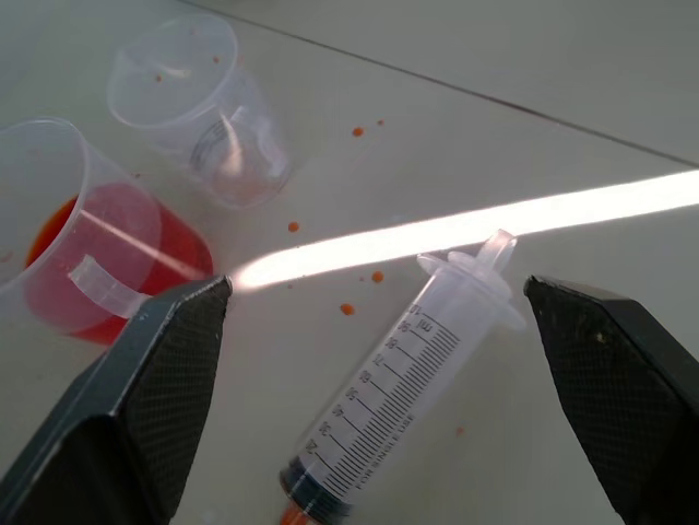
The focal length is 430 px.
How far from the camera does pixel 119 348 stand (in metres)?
0.07

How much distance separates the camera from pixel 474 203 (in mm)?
242

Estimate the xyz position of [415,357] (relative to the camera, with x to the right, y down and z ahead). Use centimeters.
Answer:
(3.1, 4.2, 18.9)

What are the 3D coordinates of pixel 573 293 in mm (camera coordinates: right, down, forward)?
(44, 6, 82)

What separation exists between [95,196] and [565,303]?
17.3 cm

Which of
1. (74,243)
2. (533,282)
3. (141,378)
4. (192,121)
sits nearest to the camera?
(141,378)

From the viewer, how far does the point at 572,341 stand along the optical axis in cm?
8.2

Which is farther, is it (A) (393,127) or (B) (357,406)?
(A) (393,127)

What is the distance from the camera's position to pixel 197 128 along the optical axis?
0.22 meters

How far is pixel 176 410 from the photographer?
69mm

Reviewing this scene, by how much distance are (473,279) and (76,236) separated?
0.530 ft

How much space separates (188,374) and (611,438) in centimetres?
7.2

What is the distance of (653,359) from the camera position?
0.06 meters

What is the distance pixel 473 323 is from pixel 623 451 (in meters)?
0.12

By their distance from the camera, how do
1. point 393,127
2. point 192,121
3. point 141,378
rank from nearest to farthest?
1. point 141,378
2. point 192,121
3. point 393,127

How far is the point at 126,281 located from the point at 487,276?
0.16 m

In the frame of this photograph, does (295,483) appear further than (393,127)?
No

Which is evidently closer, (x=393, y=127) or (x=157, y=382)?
(x=157, y=382)

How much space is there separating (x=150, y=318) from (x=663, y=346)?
0.08m

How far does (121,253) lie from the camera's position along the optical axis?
0.18 meters

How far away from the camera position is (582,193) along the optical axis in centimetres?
23.6

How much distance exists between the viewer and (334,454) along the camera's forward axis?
0.611ft

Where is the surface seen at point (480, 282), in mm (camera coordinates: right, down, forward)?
(59, 9, 188)
